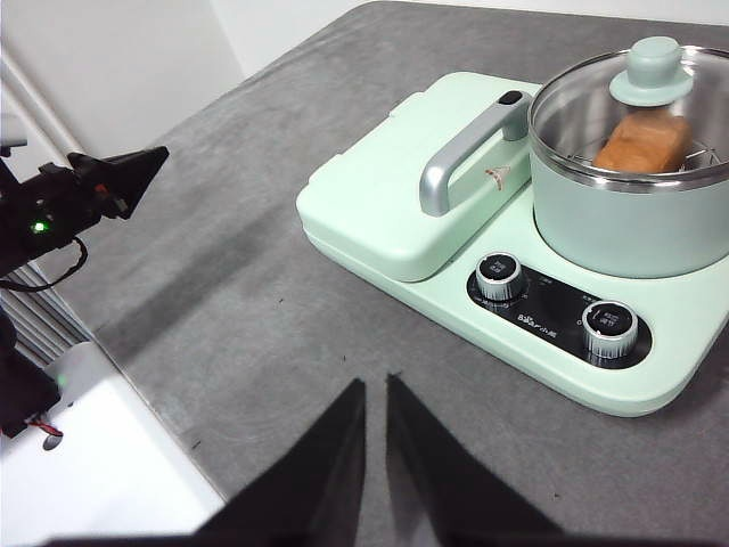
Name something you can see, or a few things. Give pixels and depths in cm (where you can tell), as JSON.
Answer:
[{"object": "steamer", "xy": [631, 211], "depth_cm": 32.5}, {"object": "counter", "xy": [284, 343], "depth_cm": 48.4}, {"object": "glass lid", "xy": [638, 111]}, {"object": "potato", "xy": [645, 145], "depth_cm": 33.7}]

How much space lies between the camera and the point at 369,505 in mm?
364

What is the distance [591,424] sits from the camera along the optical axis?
36.1cm

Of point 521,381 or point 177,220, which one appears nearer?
point 521,381

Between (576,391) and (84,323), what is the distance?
20.43 inches

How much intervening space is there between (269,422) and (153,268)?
0.29m

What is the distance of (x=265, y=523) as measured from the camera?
6.8cm

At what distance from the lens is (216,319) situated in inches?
20.87

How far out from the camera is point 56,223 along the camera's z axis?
1.382ft

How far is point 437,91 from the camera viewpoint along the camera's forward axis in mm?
545

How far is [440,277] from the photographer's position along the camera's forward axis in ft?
1.36

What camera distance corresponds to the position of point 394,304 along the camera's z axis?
18.95 inches

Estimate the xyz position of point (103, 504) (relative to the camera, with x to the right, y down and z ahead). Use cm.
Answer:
(-22.0, 18.9, 41.9)

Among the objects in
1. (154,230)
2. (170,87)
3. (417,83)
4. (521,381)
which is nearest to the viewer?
(521,381)

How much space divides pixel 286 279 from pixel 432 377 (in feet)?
0.67

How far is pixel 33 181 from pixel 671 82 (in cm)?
46.9

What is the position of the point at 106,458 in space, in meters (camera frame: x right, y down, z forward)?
(-0.233, 0.163, 0.449)

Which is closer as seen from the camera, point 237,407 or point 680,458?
point 680,458
